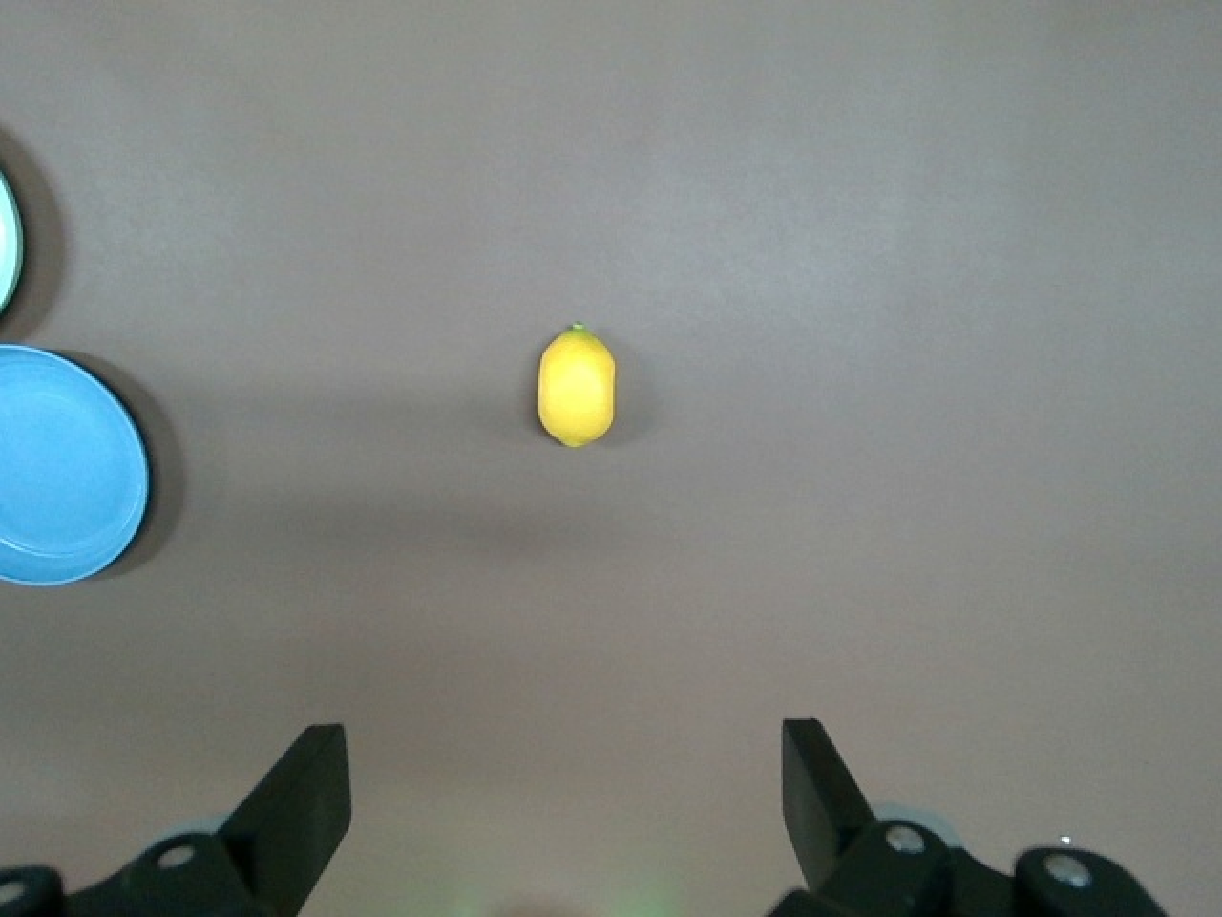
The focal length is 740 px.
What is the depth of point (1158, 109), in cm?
53.9
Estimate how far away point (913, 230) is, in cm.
56.1
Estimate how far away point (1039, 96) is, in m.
0.54
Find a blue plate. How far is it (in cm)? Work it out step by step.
Position in the image: (73, 463)
Opposite edges: (74, 363), (74, 579)
Size in pixels = 579 − 363 = 216 px
True size ≈ 18.1 cm
Depth = focal length × true size ÷ size in pixels = 740 × 18.1 ÷ 216 = 62.0 cm
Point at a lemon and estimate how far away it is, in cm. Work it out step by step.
Position in the image: (579, 363)
Opposite edges: (576, 323), (576, 446)
Size in pixels = 446 − 323 = 123 px
True size ≈ 9.1 cm
Depth = focal length × true size ÷ size in pixels = 740 × 9.1 ÷ 123 = 54.7 cm
